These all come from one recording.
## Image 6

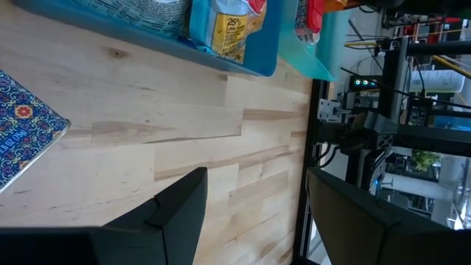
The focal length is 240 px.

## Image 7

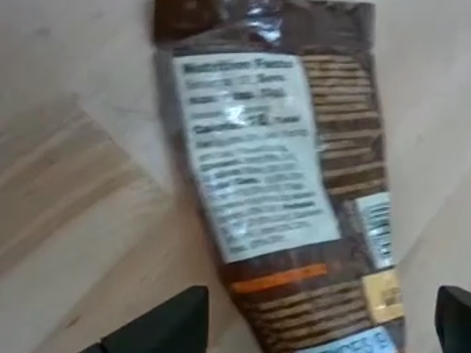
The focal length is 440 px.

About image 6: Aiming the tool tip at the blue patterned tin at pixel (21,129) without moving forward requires 13 cm to the left and 1 cm up.
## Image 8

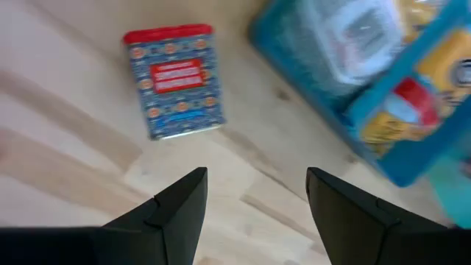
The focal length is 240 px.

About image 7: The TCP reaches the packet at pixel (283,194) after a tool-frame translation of 1 cm to the left, 2 cm up and 3 cm forward.
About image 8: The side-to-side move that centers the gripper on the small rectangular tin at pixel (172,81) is 6 cm to the left.
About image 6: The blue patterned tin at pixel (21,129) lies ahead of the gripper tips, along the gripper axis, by 3 cm.
